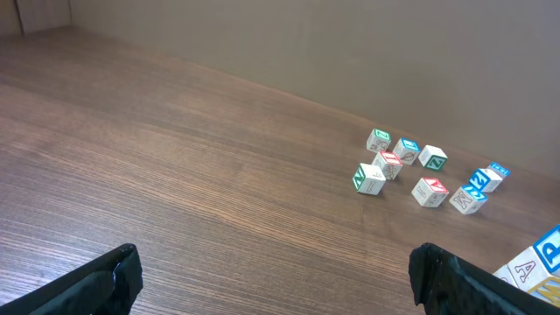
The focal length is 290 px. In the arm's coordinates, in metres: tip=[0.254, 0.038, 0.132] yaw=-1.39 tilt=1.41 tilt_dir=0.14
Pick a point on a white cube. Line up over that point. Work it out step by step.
White cube: pixel (430, 192)
Going straight down, the gripper lands: below the image
Error right in the image ≈ 0.246 m
Error up in the image ≈ 0.233 m
Image right, in the arm's axes = (cos(yaw), sin(yaw)) = (cos(-1.39), sin(-1.39)) = (0.180, -0.984)
Image up, in the arm's axes = (-sin(yaw), cos(yaw)) = (0.984, 0.180)
Move = error right · image right + error up · image up = 0.246 · (0.180, -0.984) + 0.233 · (0.984, 0.180) = (0.274, -0.200) m
New position = tip + move = (0.254, 0.038) + (0.274, -0.200) = (0.528, -0.162) m
Length of the move = √(0.274² + (-0.200)²) = 0.339 m
Lined up already (within 0.02 m)? 0.339 ≥ 0.02, so no
